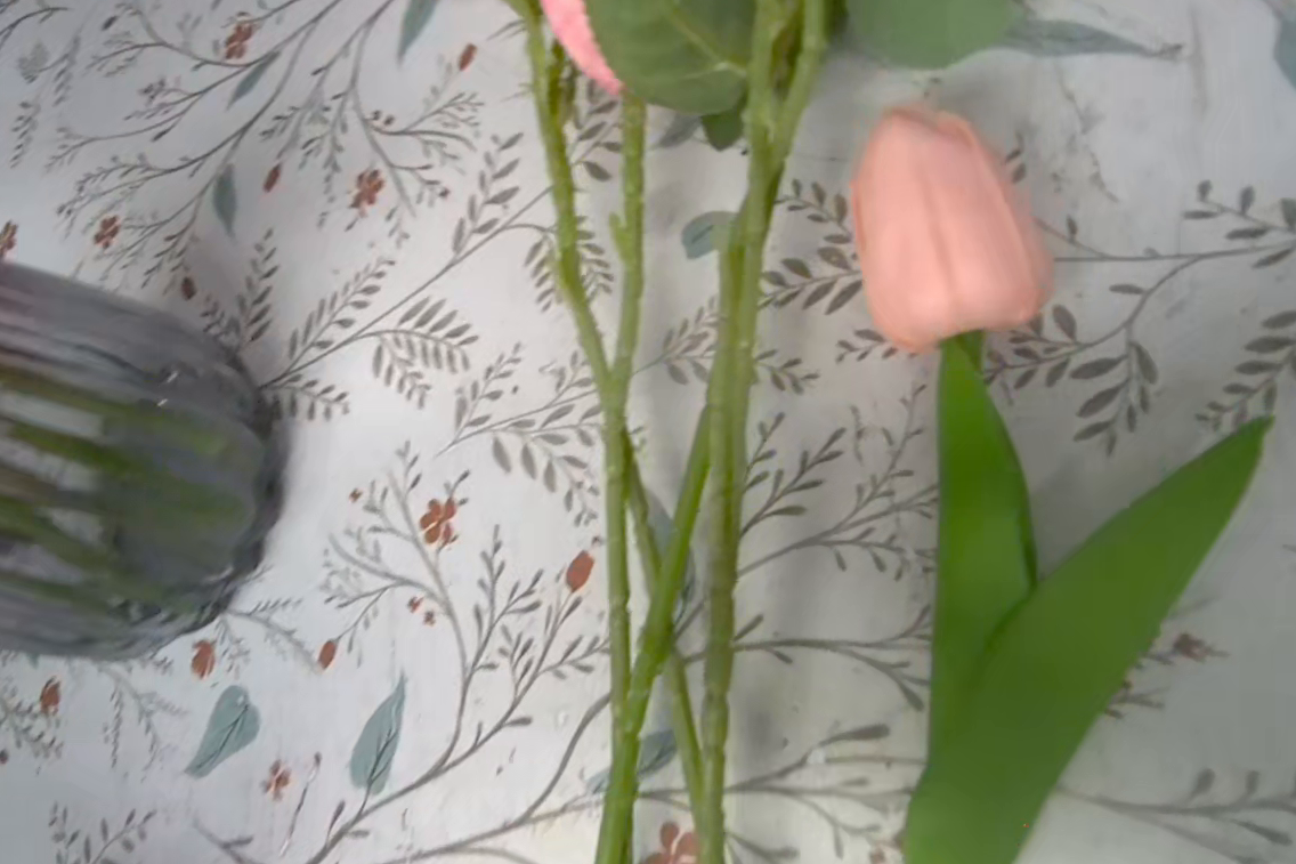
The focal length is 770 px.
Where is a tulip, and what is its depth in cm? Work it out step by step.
Position in the image: (955, 261)
Edge pixels: (916, 107), (971, 330)
Apparent span = sqrt((971 - 916)**2 + (330 - 107)**2) = 230 px
Real span ~ 4.2 cm
Distance from the camera = focal length * real span / apparent span = 770 * 4.2 / 230 = 14.1 cm
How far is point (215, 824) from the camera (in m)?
0.233
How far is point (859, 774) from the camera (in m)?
0.162
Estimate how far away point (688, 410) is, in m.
0.193
